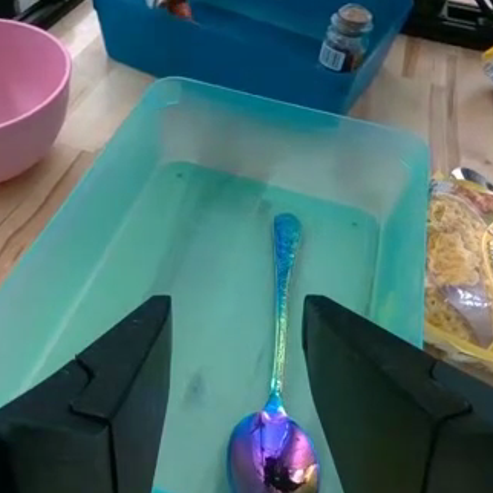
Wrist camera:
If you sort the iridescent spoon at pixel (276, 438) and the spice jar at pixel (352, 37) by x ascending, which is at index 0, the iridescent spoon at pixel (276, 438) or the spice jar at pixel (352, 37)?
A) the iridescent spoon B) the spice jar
A)
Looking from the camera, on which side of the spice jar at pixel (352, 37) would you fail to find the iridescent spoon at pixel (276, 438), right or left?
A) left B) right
B)
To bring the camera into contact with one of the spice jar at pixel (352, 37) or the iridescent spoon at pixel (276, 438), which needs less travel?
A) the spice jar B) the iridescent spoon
B)
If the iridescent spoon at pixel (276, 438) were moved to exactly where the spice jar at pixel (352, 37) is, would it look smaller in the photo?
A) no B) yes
B)
